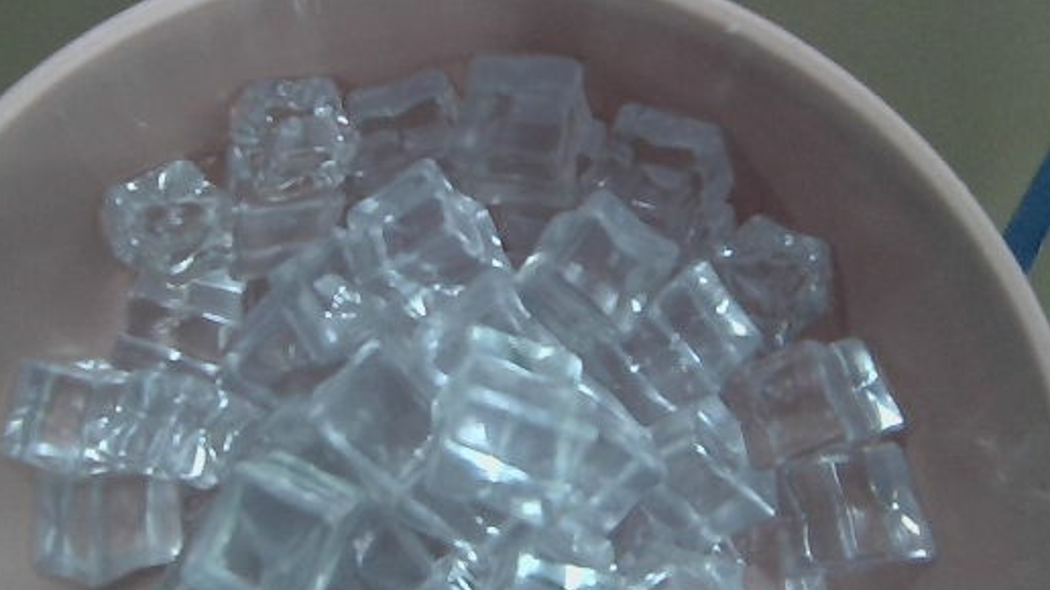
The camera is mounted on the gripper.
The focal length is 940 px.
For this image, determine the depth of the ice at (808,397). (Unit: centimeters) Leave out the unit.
18.2
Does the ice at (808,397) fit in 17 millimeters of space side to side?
Nope
